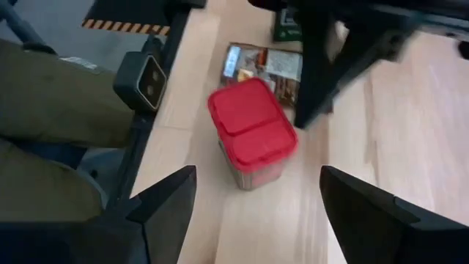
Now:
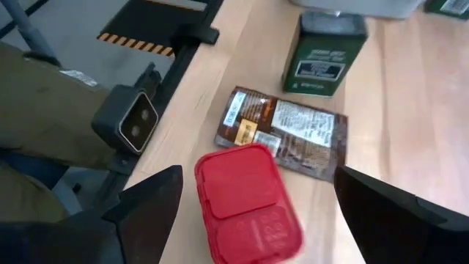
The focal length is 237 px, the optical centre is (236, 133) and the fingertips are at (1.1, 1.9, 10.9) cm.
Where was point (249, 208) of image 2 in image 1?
[254, 124]
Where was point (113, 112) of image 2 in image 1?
[130, 74]
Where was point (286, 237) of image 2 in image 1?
[284, 139]
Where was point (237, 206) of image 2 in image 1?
[244, 124]
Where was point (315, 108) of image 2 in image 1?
[303, 53]
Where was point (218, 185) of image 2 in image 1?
[228, 111]
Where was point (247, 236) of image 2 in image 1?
[254, 143]
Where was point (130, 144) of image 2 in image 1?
[147, 101]
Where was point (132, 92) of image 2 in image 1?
[141, 55]
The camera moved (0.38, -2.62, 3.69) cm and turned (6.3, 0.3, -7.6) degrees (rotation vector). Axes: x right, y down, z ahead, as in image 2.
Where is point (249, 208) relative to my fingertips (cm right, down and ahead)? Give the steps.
Same point in image 1: (254, 124)
Lens distortion: small
Corrected for the turn = (254, 124) rotated by (-6.3, -0.3, 7.6) degrees = (252, 152)
Parallax in y = 152 - 208 = -56 px
Pixels from centre = 152 - 133 = 19 px
Depth = (focal length * move down - pixels from centre * move ahead) / parallax = (237 * (-2.62) - 19 * 3.69) / (-56) = (-620.94 - 70.11) / (-56) = -691.05 / (-56) = 12.3 cm
Right of the camera = (x - centre x) * depth / focal length = (249 - 236) * 12.3 / 237 = 0.7 cm
Down from the camera = (y - centre y) * depth / focal length = (208 - 133) * 12.3 / 237 = 3.9 cm
From the fingertips = (right, down, depth) - fingertips = (0.7, 3.9, 12.3) - (1.1, 1.9, 10.9) = (-0.4, 2.0, 1.4) cm
Between the fingers? no
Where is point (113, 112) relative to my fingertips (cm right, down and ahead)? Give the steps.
Same point in image 1: (130, 74)
Lens distortion: small
Corrected for the turn = (130, 74) rotated by (-6.3, -0.3, 7.6) degrees = (138, 88)
Parallax in x = 138 - 113 = 25 px
Pixels from centre = 138 - 236 = -98 px
Depth = (focal length * move right - pixels from centre * move ahead) / parallax = (237 * 0.38 - (-98) * 3.69) / 25 = (90.06 - (-361.62)) / 25 = 451.68 / 25 = 18.1 cm
Right of the camera = (x - centre x) * depth / focal length = (113 - 236) * 18.1 / 237 = -9.4 cm
Down from the camera = (y - centre y) * depth / focal length = (112 - 133) * 18.1 / 237 = -1.6 cm
From the fingertips = (right, down, depth) - fingertips = (-9.4, -1.6, 18.1) - (1.1, 1.9, 10.9) = (-10.5, -3.5, 7.2) cm
Between the fingers? no
